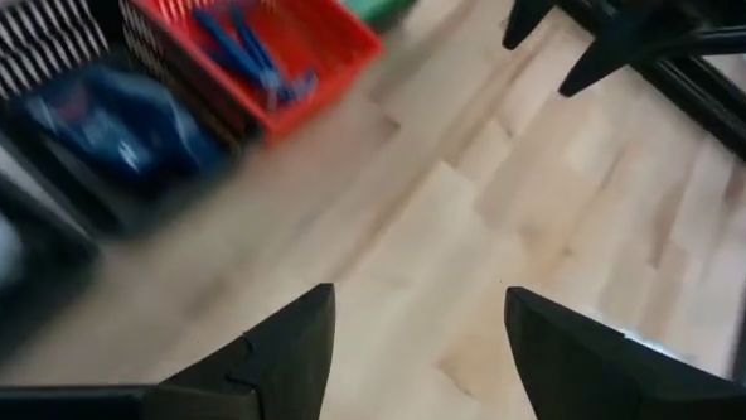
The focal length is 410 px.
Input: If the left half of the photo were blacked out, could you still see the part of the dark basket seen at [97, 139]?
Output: No
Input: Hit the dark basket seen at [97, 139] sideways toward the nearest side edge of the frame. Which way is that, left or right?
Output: Left
